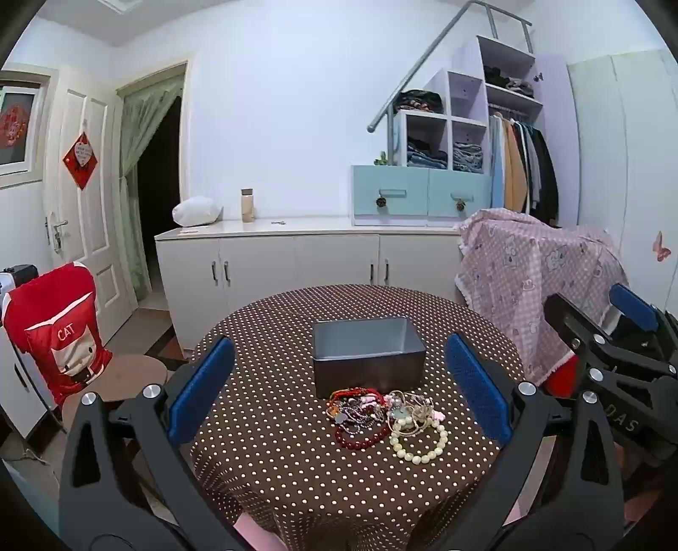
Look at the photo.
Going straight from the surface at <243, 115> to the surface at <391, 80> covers 0.95 m.
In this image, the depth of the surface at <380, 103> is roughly 1.38 m.
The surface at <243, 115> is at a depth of 1.38 m.
